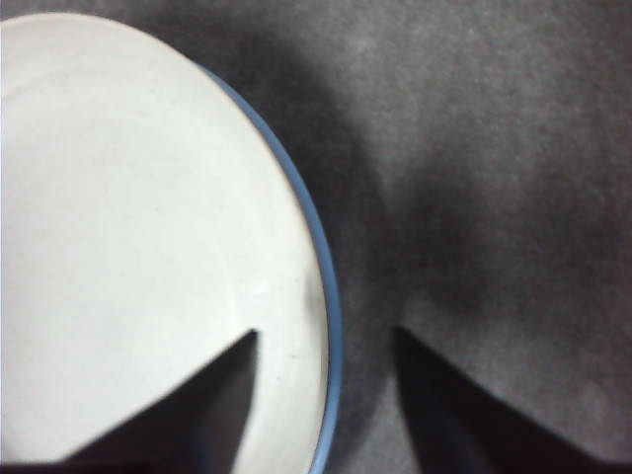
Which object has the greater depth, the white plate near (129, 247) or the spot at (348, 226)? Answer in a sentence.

For the white plate near (129, 247) versus the spot at (348, 226), the deeper object is the white plate near (129, 247).

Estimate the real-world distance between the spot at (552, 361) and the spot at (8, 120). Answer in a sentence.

The straight-line distance between the spot at (552, 361) and the spot at (8, 120) is 21.4 cm.

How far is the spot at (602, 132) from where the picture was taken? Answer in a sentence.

From where the picture was taken, the spot at (602, 132) is about 12.0 cm away.

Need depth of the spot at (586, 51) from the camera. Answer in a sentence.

The depth of the spot at (586, 51) is 12.1 cm.

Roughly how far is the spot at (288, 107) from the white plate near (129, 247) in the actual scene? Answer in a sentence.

The Euclidean distance from the spot at (288, 107) to the white plate near (129, 247) measures 7.9 cm.

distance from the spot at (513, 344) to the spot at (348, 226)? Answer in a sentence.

As the crow flies, the spot at (513, 344) to the spot at (348, 226) is 6.0 cm.

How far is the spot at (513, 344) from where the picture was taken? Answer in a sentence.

The camera is separated from the spot at (513, 344) by 12.7 cm.

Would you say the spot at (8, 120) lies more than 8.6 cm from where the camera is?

Yes

